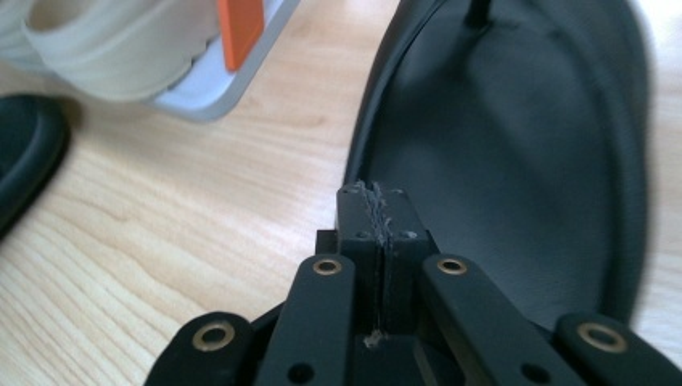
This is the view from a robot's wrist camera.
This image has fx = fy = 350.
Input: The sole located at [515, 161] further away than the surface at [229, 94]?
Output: no
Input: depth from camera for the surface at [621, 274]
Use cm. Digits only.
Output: 10.9
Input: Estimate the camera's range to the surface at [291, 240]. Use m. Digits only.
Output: 0.169
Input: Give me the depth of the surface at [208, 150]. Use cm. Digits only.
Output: 20.6
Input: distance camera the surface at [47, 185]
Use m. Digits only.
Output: 0.230
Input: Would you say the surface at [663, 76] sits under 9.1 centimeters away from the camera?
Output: no
